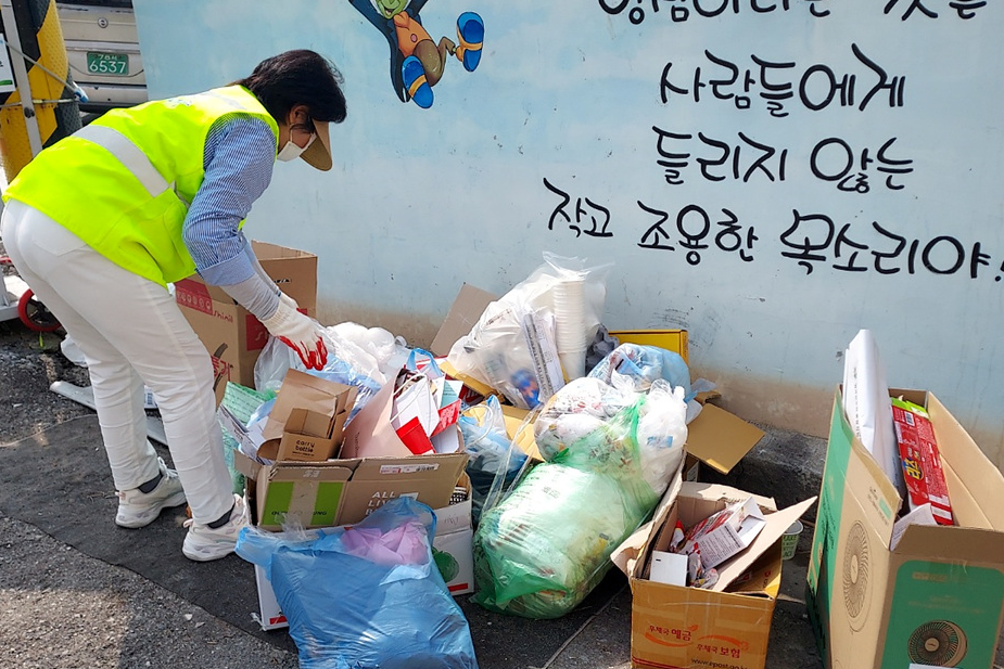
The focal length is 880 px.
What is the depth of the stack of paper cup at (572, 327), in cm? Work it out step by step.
Opposite edges: (568, 276), (572, 380)
True span ≈ 39.8 cm
Span in pixels = sqrt((572 - 568)^2 + (380 - 276)^2) = 104 px
Distance from the camera = focal length * true span / span in pixels = 880 * 39.8 / 104 = 336.8 cm
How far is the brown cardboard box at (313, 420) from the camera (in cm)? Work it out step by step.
Opposite edges: (310, 374), (281, 461)
True span ≈ 26.6 cm
Span in pixels = sqrt((310 - 281)^2 + (461 - 374)^2) = 92 px
Distance from the camera = focal length * true span / span in pixels = 880 * 26.6 / 92 = 254.4 cm
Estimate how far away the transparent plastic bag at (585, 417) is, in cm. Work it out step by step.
Opposite edges: (535, 442), (627, 378)
True span ≈ 37.4 cm
Span in pixels = sqrt((627 - 535)^2 + (442 - 378)^2) = 112 px
Distance from the camera = focal length * true span / span in pixels = 880 * 37.4 / 112 = 293.9 cm
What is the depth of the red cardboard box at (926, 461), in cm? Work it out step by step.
Opposite edges: (912, 402), (938, 525)
True span ≈ 33.1 cm
Span in pixels = sqrt((938 - 912)^2 + (525 - 402)^2) = 126 px
Distance from the camera = focal length * true span / span in pixels = 880 * 33.1 / 126 = 231.2 cm
